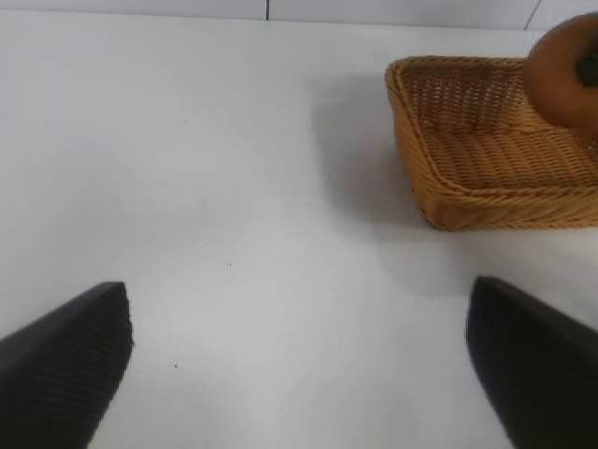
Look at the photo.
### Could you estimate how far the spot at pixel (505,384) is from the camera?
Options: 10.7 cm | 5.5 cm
10.7 cm

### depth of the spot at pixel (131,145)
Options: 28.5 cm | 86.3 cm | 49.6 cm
49.6 cm

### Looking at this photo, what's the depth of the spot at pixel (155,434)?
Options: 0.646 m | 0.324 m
0.324 m

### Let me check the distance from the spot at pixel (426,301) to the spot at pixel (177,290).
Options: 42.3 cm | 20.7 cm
20.7 cm

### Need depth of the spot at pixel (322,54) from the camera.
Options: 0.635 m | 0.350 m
0.635 m

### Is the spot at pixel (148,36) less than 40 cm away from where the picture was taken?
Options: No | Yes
No

